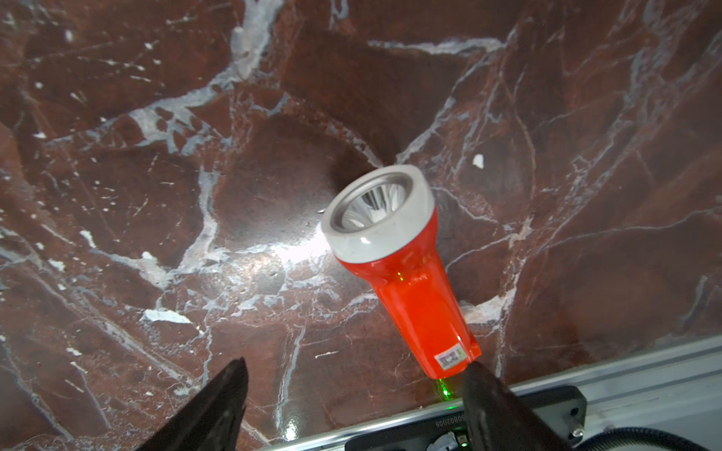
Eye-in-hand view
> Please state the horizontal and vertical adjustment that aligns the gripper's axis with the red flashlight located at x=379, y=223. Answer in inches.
Go 0.4 in to the right and 1.9 in up.
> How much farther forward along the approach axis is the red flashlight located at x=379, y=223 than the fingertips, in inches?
The red flashlight located at x=379, y=223: 0.8 in.
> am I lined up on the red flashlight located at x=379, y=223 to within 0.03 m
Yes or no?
no
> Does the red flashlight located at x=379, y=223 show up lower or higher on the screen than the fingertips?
In the camera image, the red flashlight located at x=379, y=223 appears higher than the fingertips.
